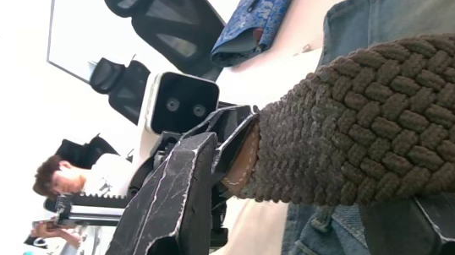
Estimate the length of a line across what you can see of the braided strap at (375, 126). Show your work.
Actual size ≈ 3.1 cm
Opposite edges: (366, 50), (385, 199)
Size in pixels = sqrt((385 - 366)^2 + (199 - 50)^2) = 150 px
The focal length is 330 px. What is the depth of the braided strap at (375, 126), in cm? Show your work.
Depth = focal length * actual size / size in pixels = 330 * 3.1 / 150 = 6.8 cm
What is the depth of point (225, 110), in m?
0.147
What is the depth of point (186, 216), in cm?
6.3
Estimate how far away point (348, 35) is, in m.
0.384
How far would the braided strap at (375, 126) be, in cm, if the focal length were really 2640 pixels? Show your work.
Depth = focal length * actual size / size in pixels = 2640 * 3.1 / 150 = 54.6 cm
